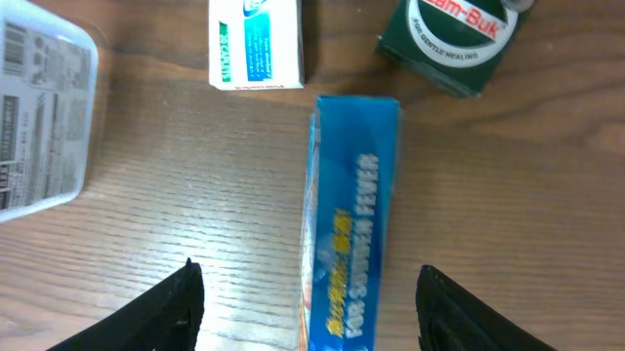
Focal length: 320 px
hand lateral shift for the white box at (255, 25) (inches)	left by 1.1
vertical aim offset for the blue packet at (354, 121), gripper frame (inches)	up by 1.8
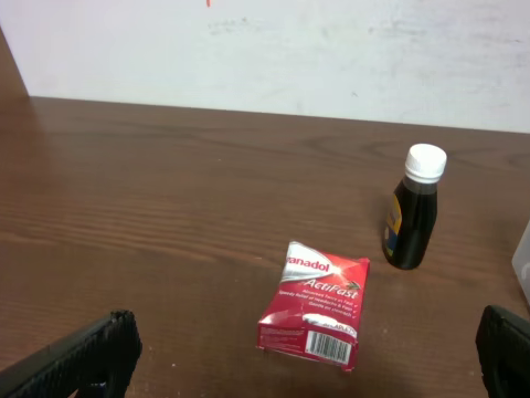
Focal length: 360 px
hand lateral shift for the bottle (inches)	right by 3.6
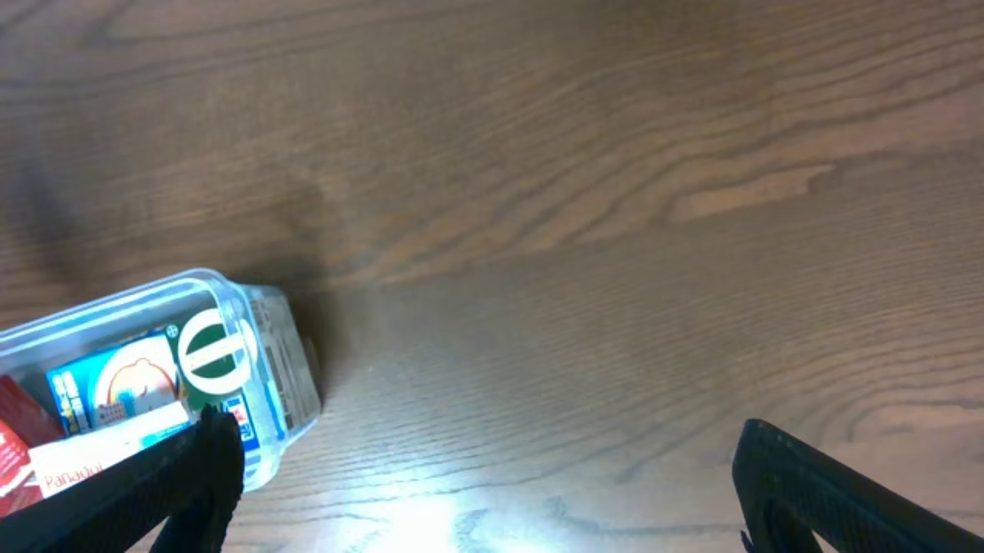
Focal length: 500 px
hand lateral shift for the red packet at (25, 415) (inches)	left by 12.1
